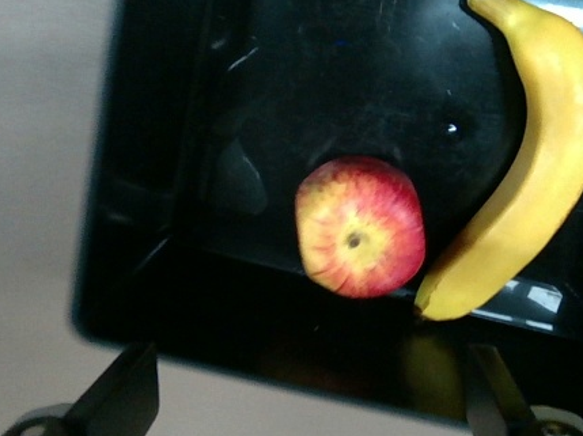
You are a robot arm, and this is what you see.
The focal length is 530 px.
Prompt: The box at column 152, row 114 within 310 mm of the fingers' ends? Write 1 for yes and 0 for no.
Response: 1

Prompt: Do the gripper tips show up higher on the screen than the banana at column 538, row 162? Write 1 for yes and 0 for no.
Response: 0

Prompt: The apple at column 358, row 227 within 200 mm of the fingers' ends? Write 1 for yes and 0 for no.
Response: 1

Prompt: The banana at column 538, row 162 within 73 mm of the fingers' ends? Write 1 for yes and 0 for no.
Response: 0

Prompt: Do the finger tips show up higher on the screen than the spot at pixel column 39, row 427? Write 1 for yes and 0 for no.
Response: 1

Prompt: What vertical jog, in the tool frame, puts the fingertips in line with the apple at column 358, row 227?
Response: 28 mm up

